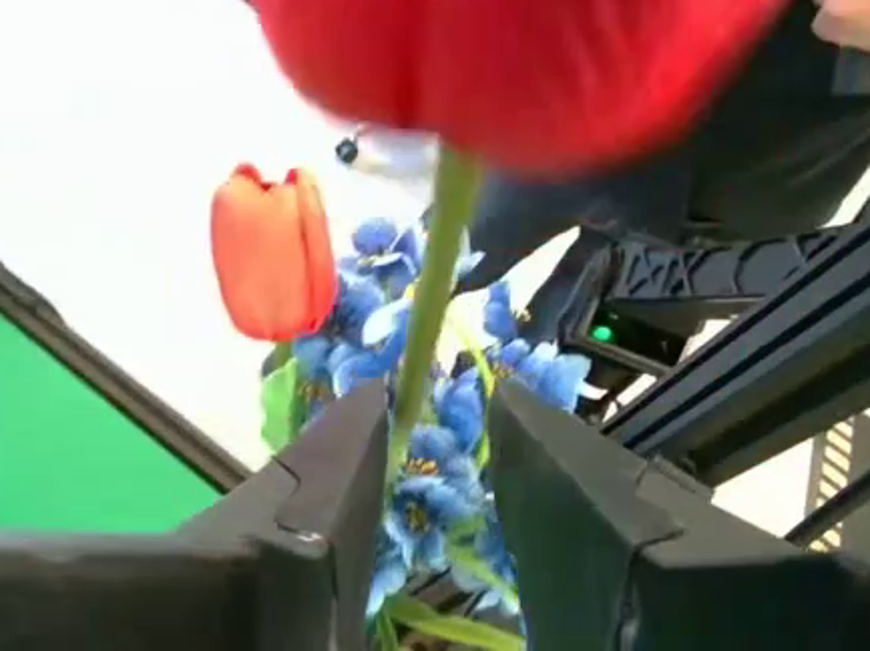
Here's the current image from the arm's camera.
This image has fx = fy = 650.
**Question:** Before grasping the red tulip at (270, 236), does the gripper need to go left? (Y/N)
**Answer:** Y

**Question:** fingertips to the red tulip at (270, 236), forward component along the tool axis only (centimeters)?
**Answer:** Approximately 7.4 centimeters.

